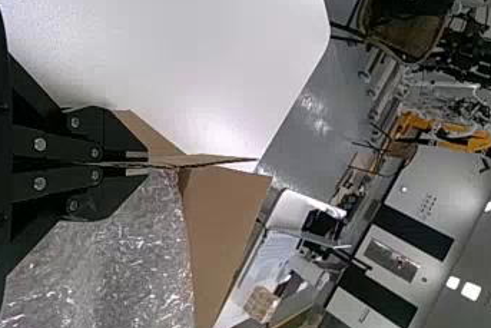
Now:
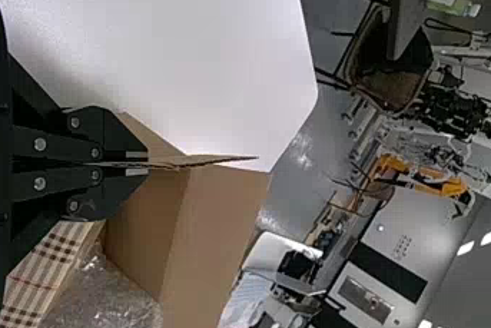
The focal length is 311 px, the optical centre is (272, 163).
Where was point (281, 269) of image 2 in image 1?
[305, 228]
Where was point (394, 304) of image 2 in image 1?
[420, 263]
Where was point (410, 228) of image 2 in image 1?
[434, 187]
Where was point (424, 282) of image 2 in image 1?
[451, 240]
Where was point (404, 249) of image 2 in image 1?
[429, 209]
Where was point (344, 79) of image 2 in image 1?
[358, 29]
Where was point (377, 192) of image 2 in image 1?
[399, 151]
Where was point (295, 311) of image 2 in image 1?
[322, 268]
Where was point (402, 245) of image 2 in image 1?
[427, 205]
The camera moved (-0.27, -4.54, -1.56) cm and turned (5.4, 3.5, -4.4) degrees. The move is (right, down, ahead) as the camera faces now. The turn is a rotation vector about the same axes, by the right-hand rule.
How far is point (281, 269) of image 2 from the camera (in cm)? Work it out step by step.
Same point in image 1: (305, 228)
Lens distortion: small
Corrected for the turn = (305, 228) rotated by (-5.4, -3.5, 4.4) degrees = (280, 261)
Shift in y = 261 - 269 = -8 px, too small to triangulate
Depth: about 147.7 cm
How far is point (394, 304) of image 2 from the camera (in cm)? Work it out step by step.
Same point in image 1: (420, 263)
Lens distortion: small
Corrected for the turn = (420, 263) rotated by (-5.4, -3.5, 4.4) degrees = (393, 304)
Shift in x = 393 - 394 = -1 px, too small to triangulate
Depth: about 835.2 cm
